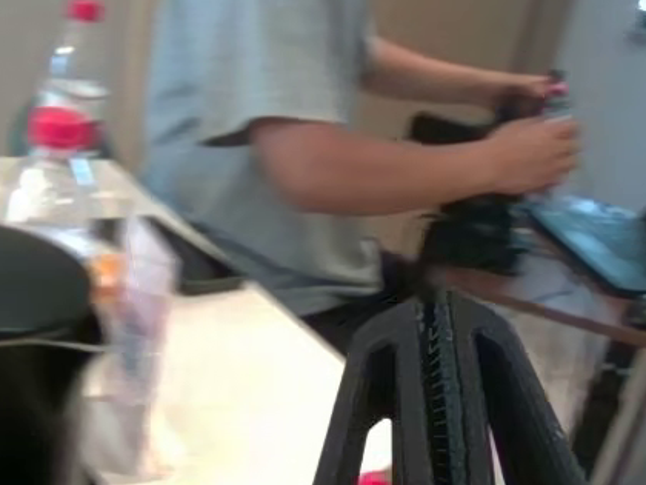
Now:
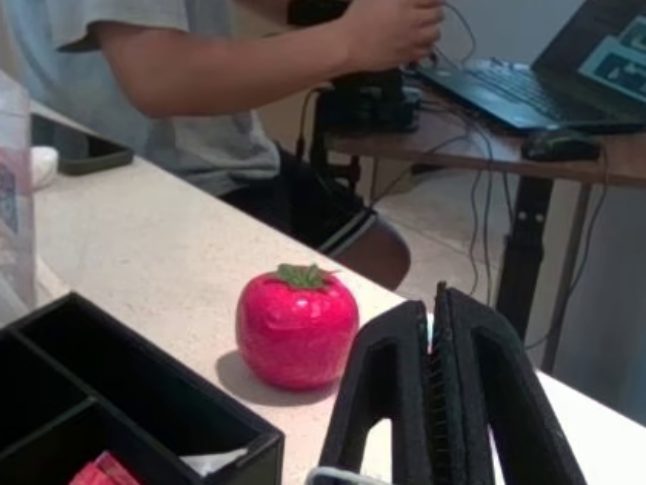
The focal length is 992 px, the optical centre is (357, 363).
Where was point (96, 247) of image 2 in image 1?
[200, 384]
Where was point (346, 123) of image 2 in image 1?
[452, 259]
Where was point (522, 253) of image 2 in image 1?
[602, 403]
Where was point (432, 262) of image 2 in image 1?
hidden
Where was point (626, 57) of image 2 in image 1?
out of view
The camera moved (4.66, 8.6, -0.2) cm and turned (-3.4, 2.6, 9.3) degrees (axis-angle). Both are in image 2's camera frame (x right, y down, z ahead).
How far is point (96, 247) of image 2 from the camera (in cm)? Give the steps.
Match in image 1: (200, 384)
Lens distortion: small
Corrected for the turn = (200, 384) rotated by (3.4, -2.6, -9.3) degrees = (154, 354)
Shift in y = 354 - 247 = 107 px
Pixels from centre = 354 - 363 = -9 px
Depth = (focal length · move down - pixels from centre · move ahead) / shift = (992 · 8.6 - (-9) · (-0.2)) / 107 = (8531.2 - 1.8) / 107 = 8529.4 / 107 = 79.7 cm
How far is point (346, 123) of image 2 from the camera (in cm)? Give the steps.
Match in image 1: (452, 259)
Lens distortion: small
Corrected for the turn = (452, 259) rotated by (3.4, -2.6, -9.3) degrees = (385, 189)
Shift in y = 189 - 123 = 66 px
Pixels from centre = 189 - 363 = -174 px
Depth = (focal length · move down - pixels from centre · move ahead) / shift = (992 · 8.6 - (-174) · (-0.2)) / 66 = (8531.2 - 34.8) / 66 = 8496.4 / 66 = 128.7 cm
